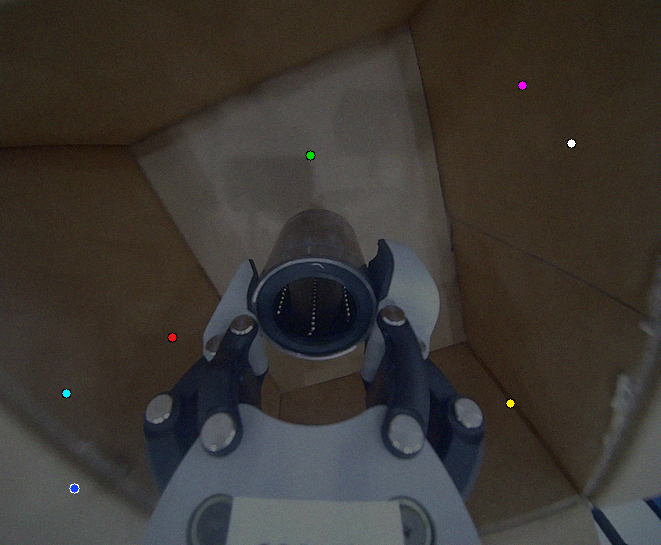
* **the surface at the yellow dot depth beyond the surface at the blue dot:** 4 inches
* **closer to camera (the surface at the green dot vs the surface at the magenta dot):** The surface at the magenta dot
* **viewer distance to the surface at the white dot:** 3 inches
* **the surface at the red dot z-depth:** 6 inches
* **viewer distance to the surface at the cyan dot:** 4 inches
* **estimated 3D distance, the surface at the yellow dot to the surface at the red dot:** 11 inches
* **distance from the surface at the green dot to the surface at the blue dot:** 9 inches
